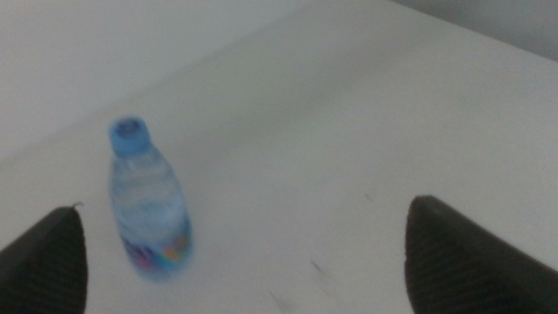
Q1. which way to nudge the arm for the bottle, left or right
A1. left

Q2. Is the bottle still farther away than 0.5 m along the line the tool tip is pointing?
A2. No

